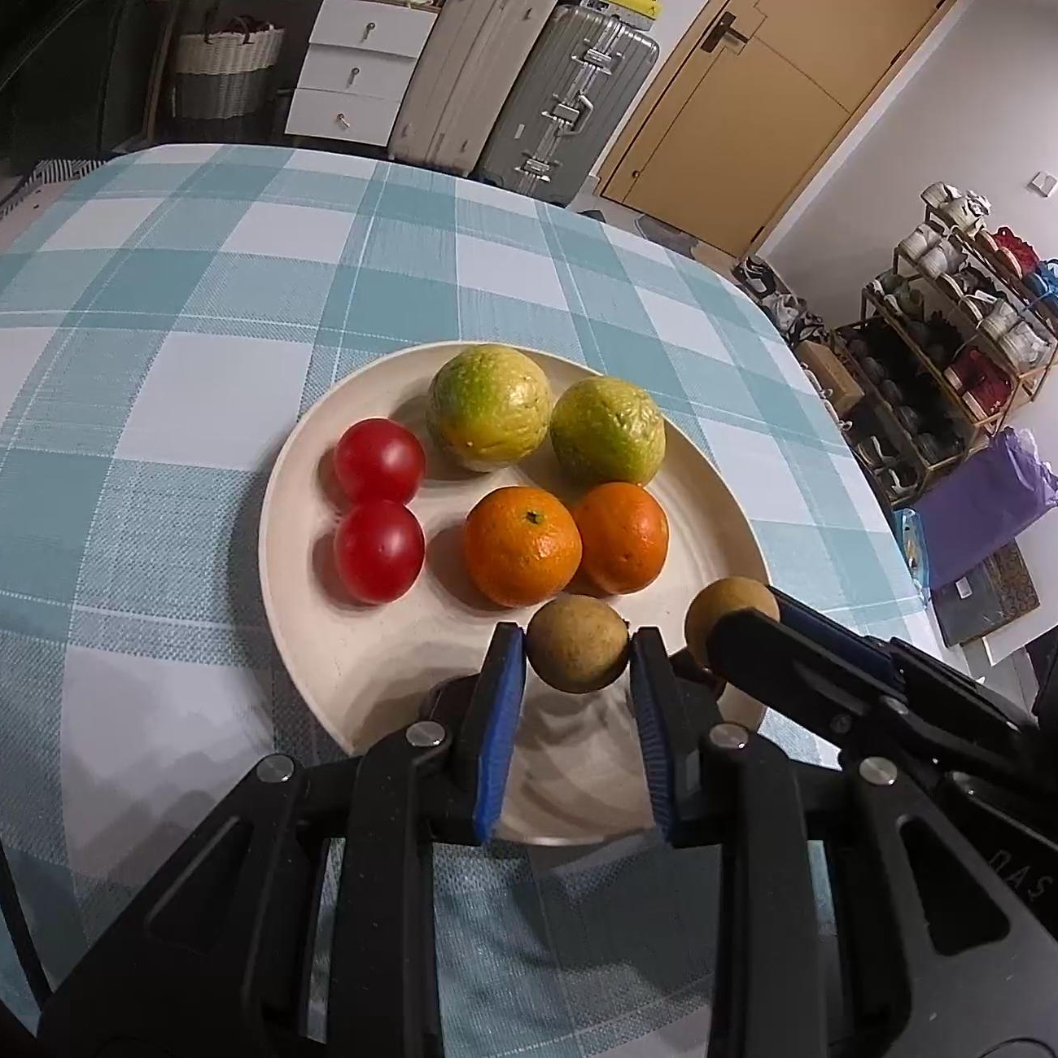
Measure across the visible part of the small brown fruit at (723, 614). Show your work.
Actual size ≈ 2.6 cm
Edges: (686, 641), (765, 586)
Size in the image = √((765 - 686)² + (641 - 586)²) = 96 px
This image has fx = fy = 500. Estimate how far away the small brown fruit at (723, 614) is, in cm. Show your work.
Depth = focal length × actual size / size in the image = 500 × 2.6 / 96 = 13.5 cm
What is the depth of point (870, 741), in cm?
9.1
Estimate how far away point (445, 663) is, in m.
0.15
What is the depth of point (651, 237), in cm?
182.0
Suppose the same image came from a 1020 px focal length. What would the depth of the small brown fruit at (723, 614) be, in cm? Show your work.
Depth = focal length × actual size / size in the image = 1020 × 2.6 / 96 = 27.6 cm
